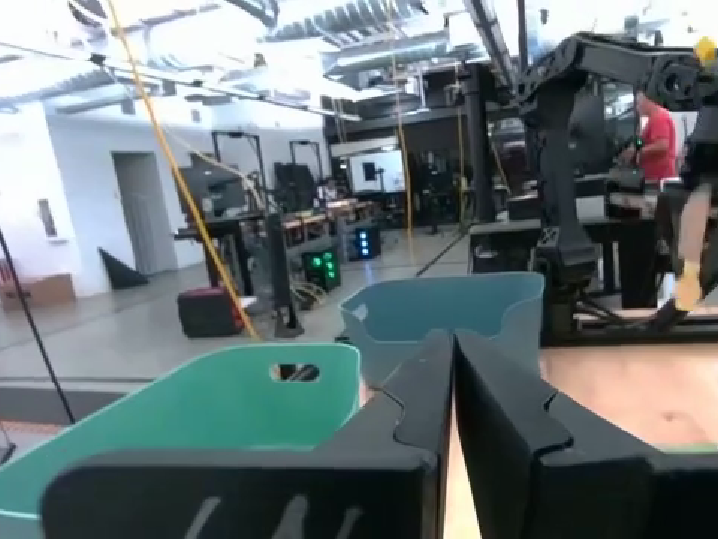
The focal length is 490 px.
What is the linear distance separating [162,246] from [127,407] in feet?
21.269

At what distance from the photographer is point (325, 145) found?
5.754m

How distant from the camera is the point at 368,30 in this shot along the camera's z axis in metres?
5.173

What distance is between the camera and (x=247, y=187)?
4720mm

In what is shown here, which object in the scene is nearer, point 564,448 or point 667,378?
point 564,448

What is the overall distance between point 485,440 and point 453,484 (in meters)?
0.411

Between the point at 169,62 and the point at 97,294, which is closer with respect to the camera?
the point at 169,62

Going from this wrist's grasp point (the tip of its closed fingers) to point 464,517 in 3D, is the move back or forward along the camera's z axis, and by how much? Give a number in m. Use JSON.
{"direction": "forward", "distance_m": 0.293}

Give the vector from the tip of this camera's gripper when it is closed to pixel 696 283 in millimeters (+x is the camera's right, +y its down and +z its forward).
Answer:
(267, -8, 276)

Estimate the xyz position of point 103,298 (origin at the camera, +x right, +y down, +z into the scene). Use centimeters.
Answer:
(-300.5, 34.9, 606.7)

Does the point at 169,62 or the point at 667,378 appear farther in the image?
the point at 169,62

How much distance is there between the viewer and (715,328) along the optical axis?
660 millimetres

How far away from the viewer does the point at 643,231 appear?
1.072 m

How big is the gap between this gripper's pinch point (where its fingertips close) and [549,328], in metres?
0.698

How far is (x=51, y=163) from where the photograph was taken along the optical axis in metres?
6.130

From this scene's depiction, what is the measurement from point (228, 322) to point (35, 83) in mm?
3894

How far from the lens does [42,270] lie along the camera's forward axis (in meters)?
6.268

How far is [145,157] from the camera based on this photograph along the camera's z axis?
20.937 ft

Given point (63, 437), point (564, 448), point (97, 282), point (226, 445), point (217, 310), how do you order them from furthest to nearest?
point (97, 282), point (217, 310), point (226, 445), point (63, 437), point (564, 448)

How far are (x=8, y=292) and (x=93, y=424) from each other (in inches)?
272.08

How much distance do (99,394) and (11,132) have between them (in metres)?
4.429

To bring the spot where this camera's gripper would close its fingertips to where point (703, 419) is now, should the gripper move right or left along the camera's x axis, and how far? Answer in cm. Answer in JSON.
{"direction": "right", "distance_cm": 34.2}

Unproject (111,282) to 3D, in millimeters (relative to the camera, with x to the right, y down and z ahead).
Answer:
(-3028, 159, 6294)

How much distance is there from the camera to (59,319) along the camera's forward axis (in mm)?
5462

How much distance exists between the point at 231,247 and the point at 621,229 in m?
4.028

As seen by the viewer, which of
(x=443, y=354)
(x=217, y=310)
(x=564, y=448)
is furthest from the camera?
(x=217, y=310)

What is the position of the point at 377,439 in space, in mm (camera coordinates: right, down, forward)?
(2, 21, 61)
